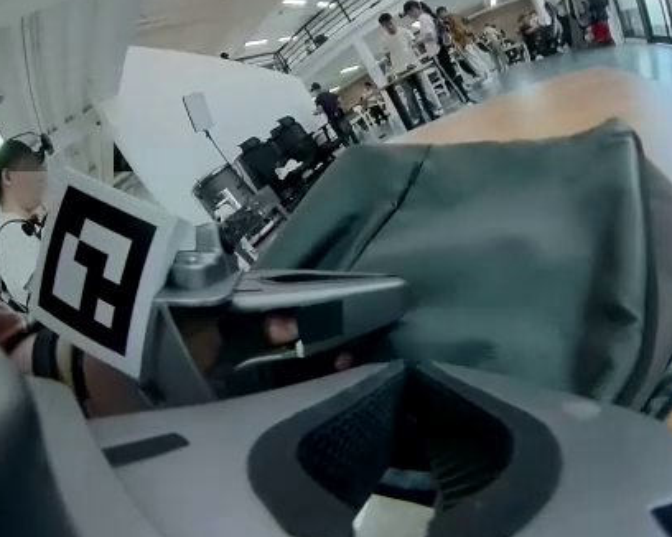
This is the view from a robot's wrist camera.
How far does the surface at (267,330) lie from the point of view of this shot? No need to be exact. Spell it out.
One hundred thirteen millimetres.
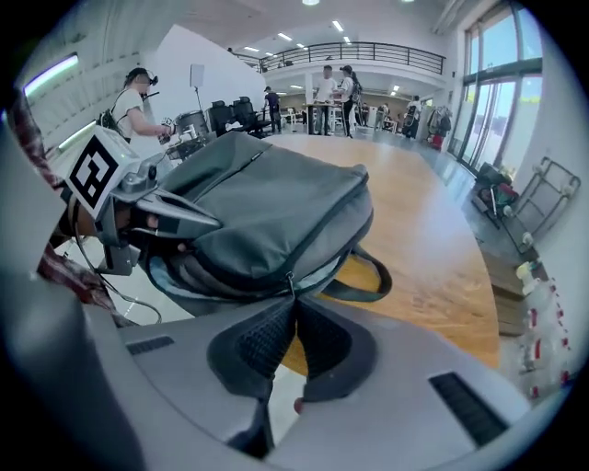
How far does the surface at (246,109) lie from the point of view of this shot? No need to be exact. Spell it out.
Two thousand five hundred six millimetres.
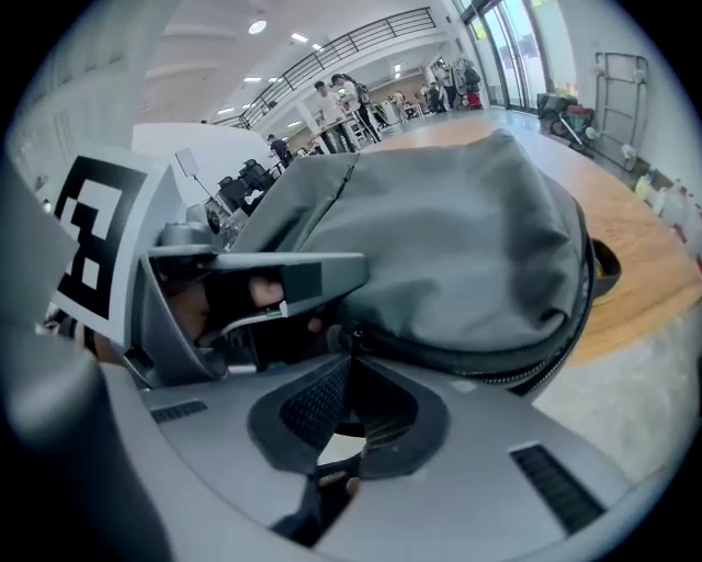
How far does the surface at (241,215) lie from the point of view of this shot? No need to be exact. Spell it out.
One thousand four hundred twelve millimetres.
